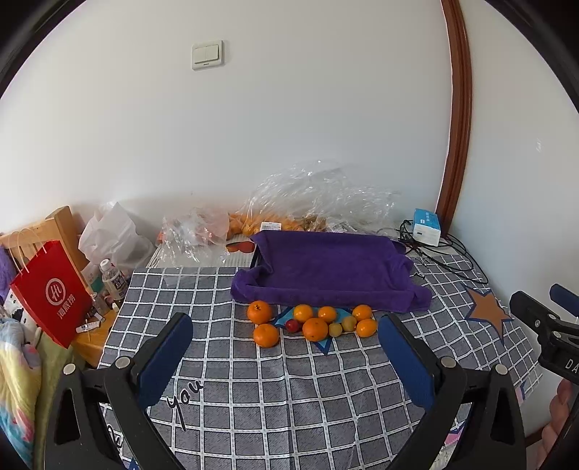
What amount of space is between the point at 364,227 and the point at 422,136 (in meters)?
0.385

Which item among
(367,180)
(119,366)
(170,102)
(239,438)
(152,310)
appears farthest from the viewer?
(367,180)

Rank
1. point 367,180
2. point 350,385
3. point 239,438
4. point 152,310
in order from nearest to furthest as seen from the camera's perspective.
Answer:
point 239,438 < point 350,385 < point 152,310 < point 367,180

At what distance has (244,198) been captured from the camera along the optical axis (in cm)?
64.8

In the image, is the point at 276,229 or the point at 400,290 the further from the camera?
the point at 276,229

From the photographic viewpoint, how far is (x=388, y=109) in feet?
1.690

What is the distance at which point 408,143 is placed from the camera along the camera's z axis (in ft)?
1.882

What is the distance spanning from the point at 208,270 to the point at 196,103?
0.455 metres

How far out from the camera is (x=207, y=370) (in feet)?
0.945

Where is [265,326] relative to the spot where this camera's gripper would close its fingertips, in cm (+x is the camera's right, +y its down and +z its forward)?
(-3.3, 8.4, 20.3)

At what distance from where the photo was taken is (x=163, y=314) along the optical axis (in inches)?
14.51

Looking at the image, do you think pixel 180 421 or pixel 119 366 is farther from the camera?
pixel 180 421

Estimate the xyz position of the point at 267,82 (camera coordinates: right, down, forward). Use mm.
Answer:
(-50, -448, 466)

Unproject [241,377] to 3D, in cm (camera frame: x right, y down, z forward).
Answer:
(-6.5, 18.4, 28.0)

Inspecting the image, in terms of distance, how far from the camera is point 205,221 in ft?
1.768

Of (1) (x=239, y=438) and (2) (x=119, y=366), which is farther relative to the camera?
(1) (x=239, y=438)

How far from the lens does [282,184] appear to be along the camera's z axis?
579 millimetres

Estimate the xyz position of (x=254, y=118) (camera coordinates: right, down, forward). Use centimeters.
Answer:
(-8.5, -35.9, 52.2)

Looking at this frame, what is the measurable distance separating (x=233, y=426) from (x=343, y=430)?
144 millimetres

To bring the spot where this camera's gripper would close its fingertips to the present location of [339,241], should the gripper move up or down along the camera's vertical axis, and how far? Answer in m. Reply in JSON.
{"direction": "up", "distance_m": 0.058}

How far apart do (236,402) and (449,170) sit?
88.7 cm

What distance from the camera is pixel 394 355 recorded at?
0.283ft

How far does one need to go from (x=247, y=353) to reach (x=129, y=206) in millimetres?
647

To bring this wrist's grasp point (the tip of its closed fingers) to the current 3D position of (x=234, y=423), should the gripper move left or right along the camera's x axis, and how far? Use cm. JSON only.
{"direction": "left", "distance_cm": 6.8}

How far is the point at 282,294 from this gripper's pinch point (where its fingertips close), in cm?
26.2

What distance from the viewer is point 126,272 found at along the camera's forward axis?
0.538 m

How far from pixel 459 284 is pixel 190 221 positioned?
27.42 inches
